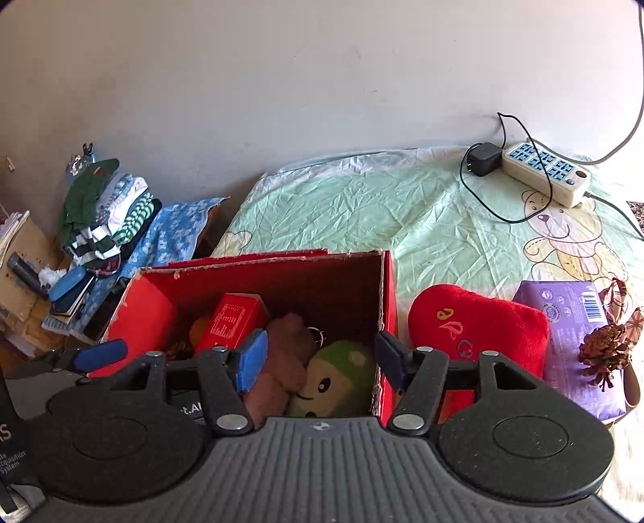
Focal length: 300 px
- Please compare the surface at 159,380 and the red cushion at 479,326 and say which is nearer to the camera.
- the surface at 159,380
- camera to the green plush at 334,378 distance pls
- about 23.0 cm
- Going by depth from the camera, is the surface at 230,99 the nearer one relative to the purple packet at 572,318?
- nope
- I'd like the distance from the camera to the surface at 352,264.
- about 24.7 cm
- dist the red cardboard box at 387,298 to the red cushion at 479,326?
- about 8.2 cm
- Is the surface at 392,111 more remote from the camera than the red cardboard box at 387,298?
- yep
